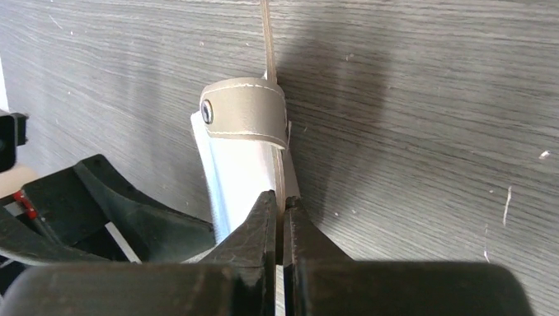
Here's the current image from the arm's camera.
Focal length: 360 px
Q: Would the surface at (58, 107) be more than 200mm from the camera in this shot? (Y/N)
A: Y
Q: From the viewpoint of this shot, is the surface at (373, 79) under 300mm away? (Y/N)
A: Y
Q: Guess how far the surface at (542, 43) is from the lens.
A: 124mm
Q: What is the true 3D distance from the surface at (58, 107) to the surface at (77, 214)?
A: 273mm
Q: Camera distance of the surface at (185, 132)?
A: 282mm
Q: How far back from the lens is the surface at (191, 205)?
A: 297mm
Q: closest to cam between the surface at (77, 214) and the surface at (27, 9)?
A: the surface at (77, 214)
Q: Distance, the surface at (542, 43) to the surface at (27, 9)?
A: 553mm
